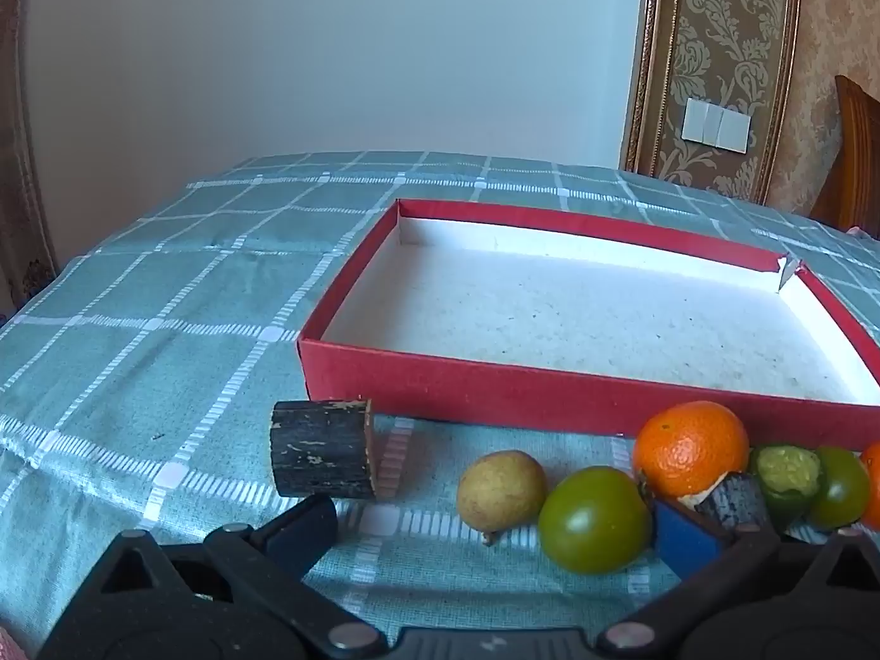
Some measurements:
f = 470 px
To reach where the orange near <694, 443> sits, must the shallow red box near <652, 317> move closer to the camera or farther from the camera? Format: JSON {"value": "closer"}
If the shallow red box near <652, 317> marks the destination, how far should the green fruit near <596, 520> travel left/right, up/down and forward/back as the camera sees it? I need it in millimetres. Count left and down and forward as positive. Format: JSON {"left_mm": -69, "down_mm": -81, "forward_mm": 149}
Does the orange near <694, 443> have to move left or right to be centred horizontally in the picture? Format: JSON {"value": "left"}
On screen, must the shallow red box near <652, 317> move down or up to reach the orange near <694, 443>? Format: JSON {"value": "down"}
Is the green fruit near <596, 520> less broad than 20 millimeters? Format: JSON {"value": false}
